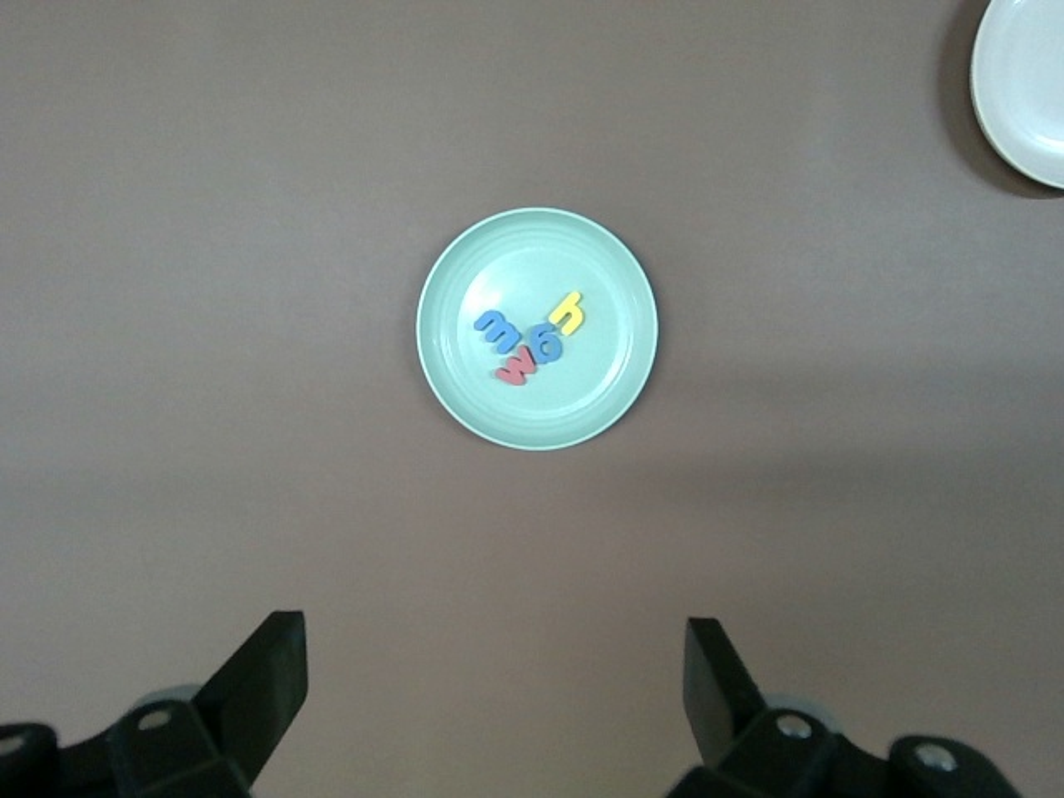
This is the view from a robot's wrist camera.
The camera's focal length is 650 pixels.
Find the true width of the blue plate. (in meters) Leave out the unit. 0.199
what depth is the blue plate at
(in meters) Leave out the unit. 0.556
